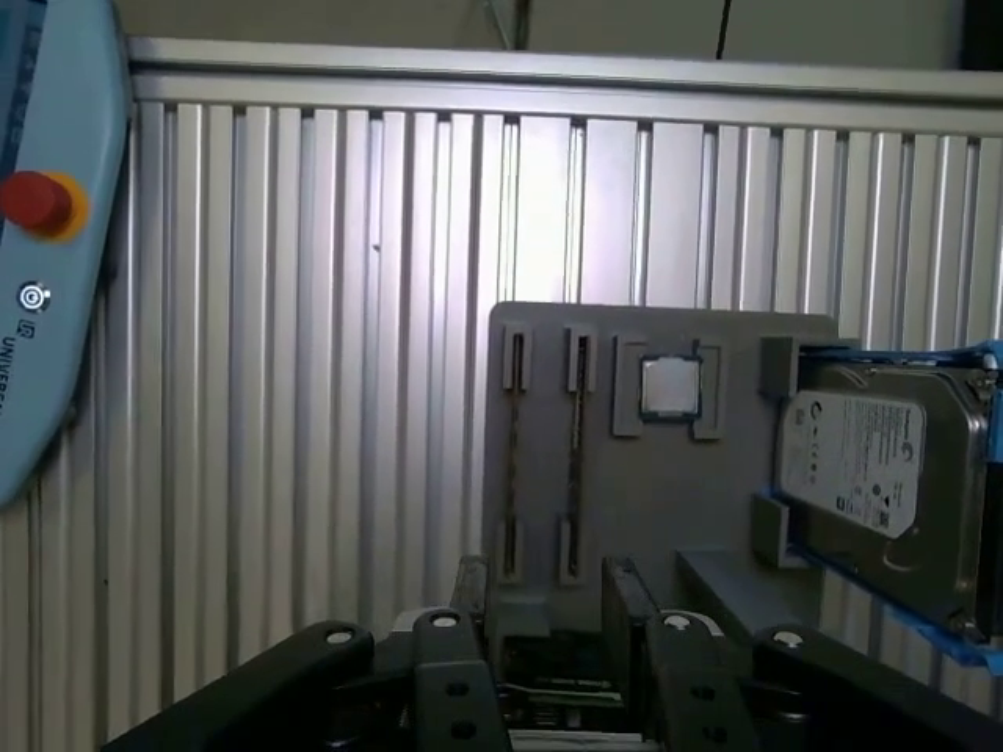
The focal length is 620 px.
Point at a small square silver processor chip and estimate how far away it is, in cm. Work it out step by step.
Pixel: (669, 387)
Edges: (669, 356), (669, 417)
Apparent size = 417 - 356 = 61 px
Physical size ~ 3.5 cm
Distance = focal length * physical size / apparent size = 620 * 3.5 / 61 = 35.6 cm
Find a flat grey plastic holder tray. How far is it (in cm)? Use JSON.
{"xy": [626, 503], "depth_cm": 36.5}
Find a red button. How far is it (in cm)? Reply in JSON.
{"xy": [33, 201], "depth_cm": 31.1}
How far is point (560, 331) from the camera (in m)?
0.359
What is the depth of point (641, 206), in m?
0.364
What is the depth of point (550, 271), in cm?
36.6
